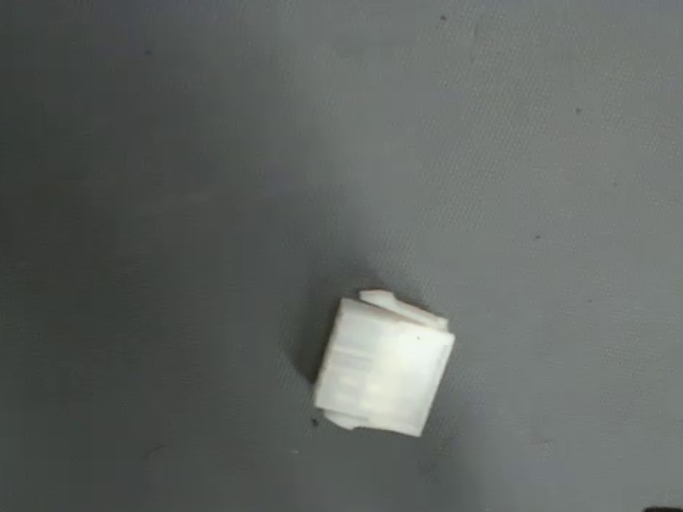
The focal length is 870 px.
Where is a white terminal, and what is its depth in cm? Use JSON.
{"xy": [387, 353], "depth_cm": 17.5}
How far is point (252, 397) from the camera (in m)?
0.192
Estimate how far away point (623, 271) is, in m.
0.185
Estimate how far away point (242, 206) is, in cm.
17.7
